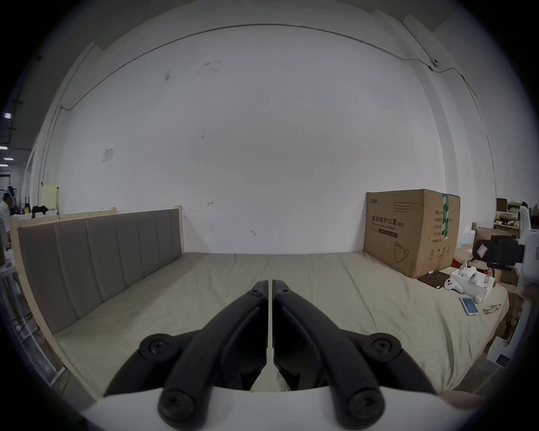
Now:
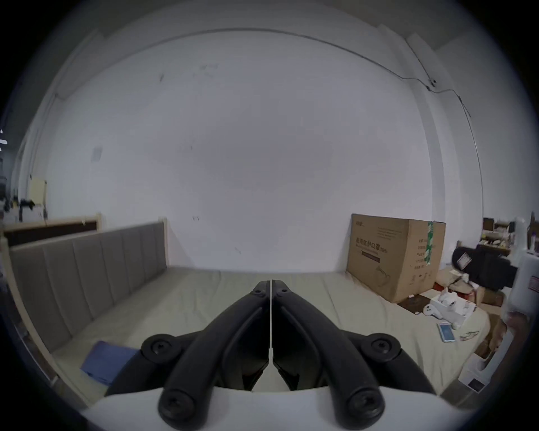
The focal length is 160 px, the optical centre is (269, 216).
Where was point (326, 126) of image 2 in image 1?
[333, 107]
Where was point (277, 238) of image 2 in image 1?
[292, 218]
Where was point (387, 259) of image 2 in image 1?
[404, 233]
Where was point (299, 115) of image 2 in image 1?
[305, 98]
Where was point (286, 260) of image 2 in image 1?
[302, 241]
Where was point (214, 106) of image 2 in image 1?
[221, 95]
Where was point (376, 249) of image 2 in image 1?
[392, 224]
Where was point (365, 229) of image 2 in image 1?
[380, 206]
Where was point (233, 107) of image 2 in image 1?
[241, 95]
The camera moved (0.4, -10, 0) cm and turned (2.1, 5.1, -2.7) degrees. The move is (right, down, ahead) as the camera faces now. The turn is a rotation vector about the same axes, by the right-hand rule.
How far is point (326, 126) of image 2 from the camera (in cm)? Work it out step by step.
Match in image 1: (333, 107)
Lens distortion: too large to triangulate
Estimated depth ~ 119.4 cm
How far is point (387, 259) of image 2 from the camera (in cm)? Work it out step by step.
Match in image 1: (404, 233)
Lens distortion: too large to triangulate
Estimated depth ~ 79.6 cm
